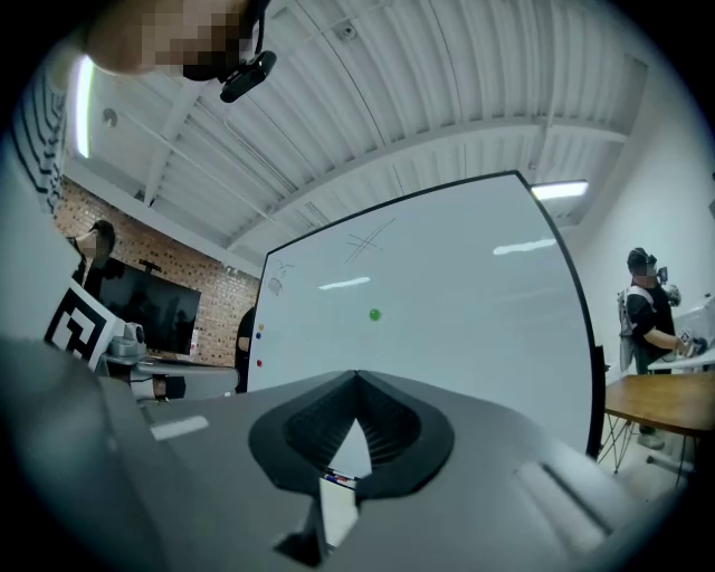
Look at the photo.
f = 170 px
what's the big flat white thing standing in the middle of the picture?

it's a whiteboard with a dark frame.

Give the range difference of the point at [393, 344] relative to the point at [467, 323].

0.07 meters

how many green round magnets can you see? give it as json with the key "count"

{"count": 1}

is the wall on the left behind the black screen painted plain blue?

no, that wall is brown and tan brick.

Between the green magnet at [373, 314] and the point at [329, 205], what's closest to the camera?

the green magnet at [373, 314]

